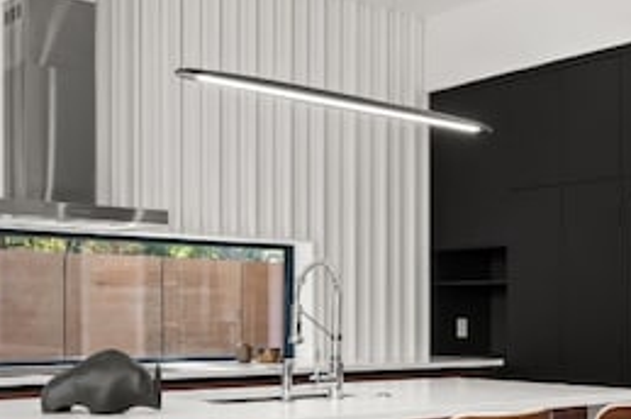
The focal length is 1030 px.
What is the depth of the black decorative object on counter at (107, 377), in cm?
274.4
